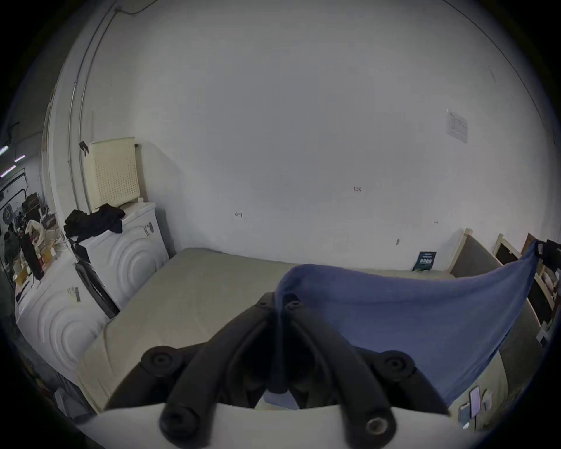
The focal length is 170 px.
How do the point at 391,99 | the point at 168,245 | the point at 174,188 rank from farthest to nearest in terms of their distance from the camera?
1. the point at 168,245
2. the point at 174,188
3. the point at 391,99

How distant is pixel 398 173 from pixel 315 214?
51.3 cm

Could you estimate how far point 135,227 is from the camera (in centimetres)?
73.9

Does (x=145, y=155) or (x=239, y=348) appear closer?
(x=239, y=348)

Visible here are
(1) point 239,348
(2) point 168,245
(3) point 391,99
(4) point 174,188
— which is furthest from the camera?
(2) point 168,245

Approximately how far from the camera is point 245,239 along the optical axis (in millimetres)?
1016

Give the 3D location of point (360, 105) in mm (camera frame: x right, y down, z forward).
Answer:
(381, -572, 601)

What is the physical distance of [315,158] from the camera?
0.757 meters

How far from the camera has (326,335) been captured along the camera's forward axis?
0.064m

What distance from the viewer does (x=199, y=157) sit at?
840 mm

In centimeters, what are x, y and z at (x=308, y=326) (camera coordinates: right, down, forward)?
(1.4, 5.1, 7.2)

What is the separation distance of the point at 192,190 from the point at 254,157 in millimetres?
458

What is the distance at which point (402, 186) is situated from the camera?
723mm

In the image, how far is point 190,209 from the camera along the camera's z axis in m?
0.999

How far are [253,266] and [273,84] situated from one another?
39.02 inches

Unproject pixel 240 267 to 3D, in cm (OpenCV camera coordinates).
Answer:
(-23.2, 24.8, 92.4)

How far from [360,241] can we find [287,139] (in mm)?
693

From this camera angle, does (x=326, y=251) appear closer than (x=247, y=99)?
No

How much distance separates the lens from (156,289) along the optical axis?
0.677 meters

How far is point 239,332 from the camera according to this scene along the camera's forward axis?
0.066m

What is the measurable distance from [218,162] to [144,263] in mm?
787

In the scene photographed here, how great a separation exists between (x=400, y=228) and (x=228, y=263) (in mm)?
1053
